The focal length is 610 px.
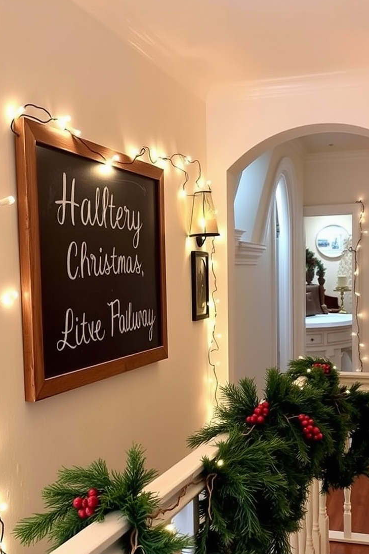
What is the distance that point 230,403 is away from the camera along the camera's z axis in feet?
5.20

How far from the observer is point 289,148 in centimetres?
506

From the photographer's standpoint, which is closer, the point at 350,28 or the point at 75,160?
the point at 75,160

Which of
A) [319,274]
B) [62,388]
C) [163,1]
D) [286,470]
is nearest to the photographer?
[286,470]

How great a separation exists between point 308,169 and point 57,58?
13.0ft

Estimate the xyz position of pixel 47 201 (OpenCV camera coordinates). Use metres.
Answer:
(-0.42, -0.23, 1.90)

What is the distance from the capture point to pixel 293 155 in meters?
5.26

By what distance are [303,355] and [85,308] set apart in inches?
153

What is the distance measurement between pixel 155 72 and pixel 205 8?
1.50 ft

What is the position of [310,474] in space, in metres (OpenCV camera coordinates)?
(0.34, 0.53, 1.60)

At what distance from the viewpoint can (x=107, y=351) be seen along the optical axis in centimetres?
222

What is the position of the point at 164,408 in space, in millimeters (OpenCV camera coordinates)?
(-94, 606, 2785)

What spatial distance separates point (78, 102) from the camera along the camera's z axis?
7.03 feet

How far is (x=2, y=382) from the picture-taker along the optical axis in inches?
67.3

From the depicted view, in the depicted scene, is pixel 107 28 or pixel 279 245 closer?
pixel 107 28

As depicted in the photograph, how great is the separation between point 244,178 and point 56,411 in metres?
2.95

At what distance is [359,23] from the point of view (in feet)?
8.34

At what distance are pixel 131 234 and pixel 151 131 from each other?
0.55 meters

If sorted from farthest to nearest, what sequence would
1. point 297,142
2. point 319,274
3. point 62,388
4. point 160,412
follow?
point 319,274
point 297,142
point 160,412
point 62,388

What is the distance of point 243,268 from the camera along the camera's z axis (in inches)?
167

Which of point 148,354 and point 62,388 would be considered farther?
point 148,354

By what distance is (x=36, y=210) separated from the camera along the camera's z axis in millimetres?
1833

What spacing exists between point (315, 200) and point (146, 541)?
4996mm
